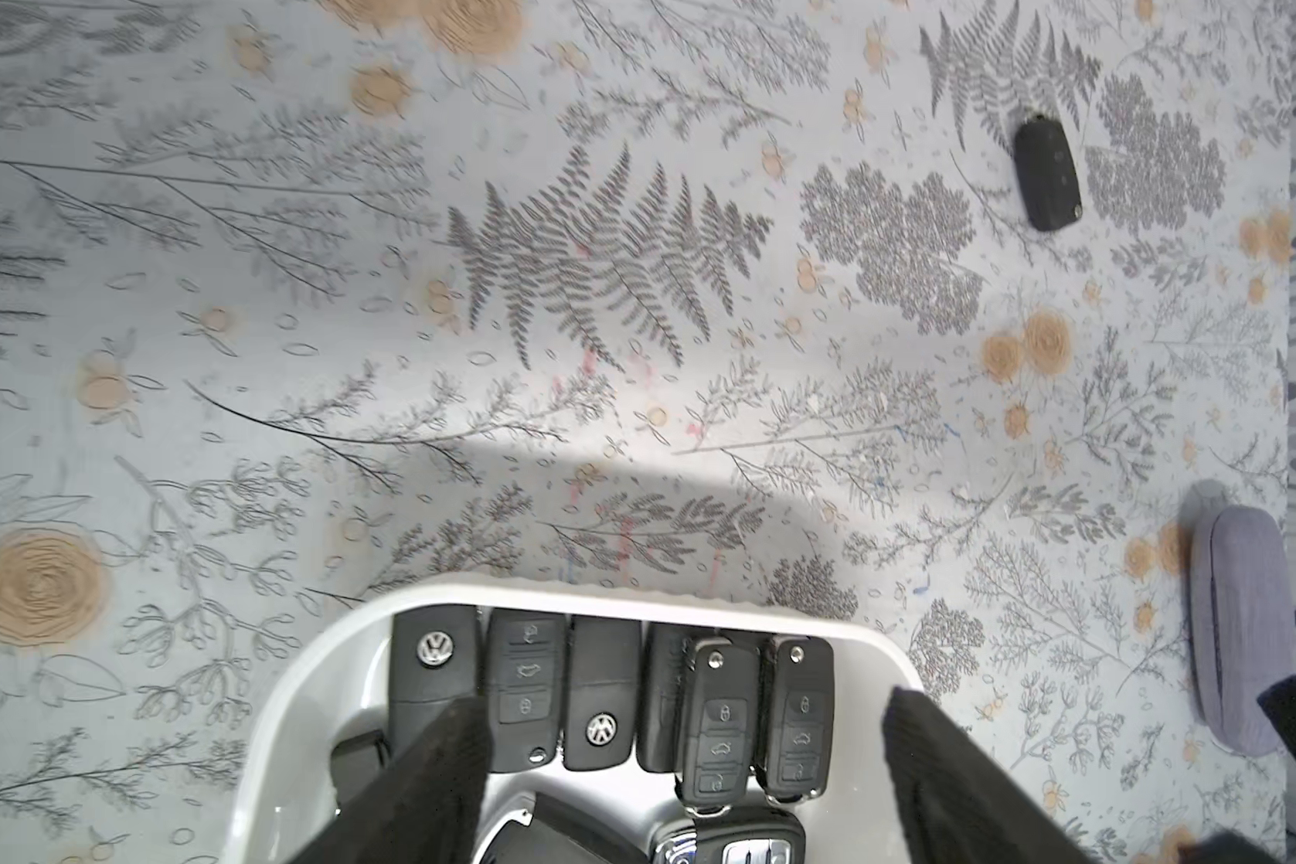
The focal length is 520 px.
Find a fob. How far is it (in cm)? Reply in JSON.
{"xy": [605, 641], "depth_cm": 22.7}
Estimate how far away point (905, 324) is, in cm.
30.2
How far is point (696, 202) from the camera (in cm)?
26.2
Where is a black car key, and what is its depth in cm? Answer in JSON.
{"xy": [528, 637], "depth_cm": 21.6}
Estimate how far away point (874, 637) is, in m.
0.216
